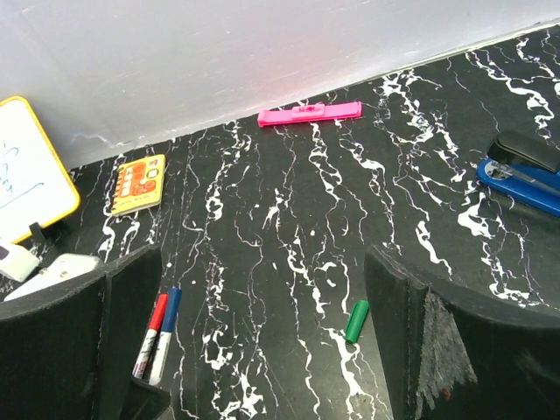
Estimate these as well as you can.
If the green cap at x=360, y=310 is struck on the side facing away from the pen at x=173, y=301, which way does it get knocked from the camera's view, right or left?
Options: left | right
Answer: left
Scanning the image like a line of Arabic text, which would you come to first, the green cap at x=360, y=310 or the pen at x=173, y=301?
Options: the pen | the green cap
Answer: the green cap
